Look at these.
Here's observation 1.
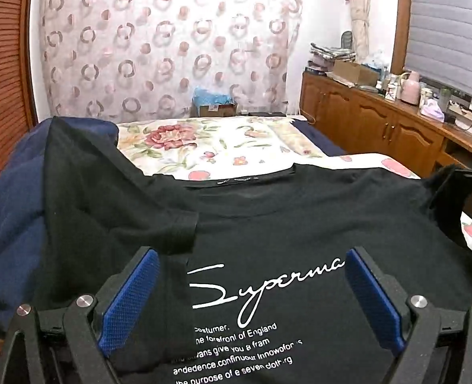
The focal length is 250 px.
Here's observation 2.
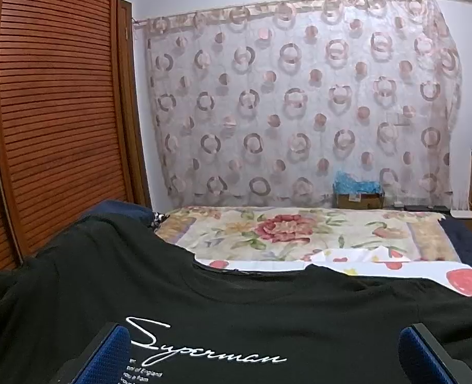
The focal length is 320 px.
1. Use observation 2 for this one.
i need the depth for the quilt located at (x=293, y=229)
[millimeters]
1331 mm.
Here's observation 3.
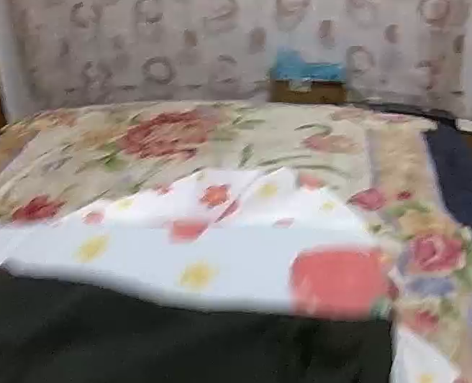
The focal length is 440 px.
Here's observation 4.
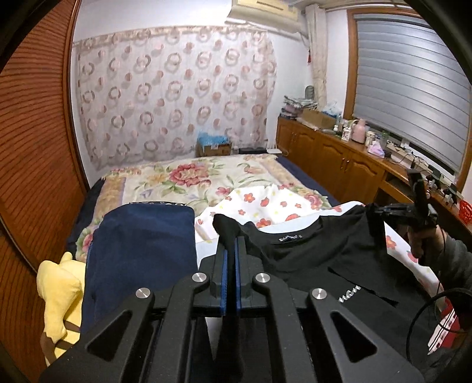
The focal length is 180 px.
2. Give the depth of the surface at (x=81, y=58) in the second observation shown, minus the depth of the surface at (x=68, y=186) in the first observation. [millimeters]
946 mm.
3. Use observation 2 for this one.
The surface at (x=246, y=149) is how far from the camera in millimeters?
2243 mm.
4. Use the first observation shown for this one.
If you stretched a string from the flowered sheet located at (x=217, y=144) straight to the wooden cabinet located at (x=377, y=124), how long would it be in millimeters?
1062 mm.
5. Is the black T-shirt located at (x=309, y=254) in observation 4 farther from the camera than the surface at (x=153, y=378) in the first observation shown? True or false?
True.
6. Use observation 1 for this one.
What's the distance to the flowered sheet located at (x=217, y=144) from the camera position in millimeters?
1118 mm.
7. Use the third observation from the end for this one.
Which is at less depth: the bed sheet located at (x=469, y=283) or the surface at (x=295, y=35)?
The bed sheet located at (x=469, y=283).
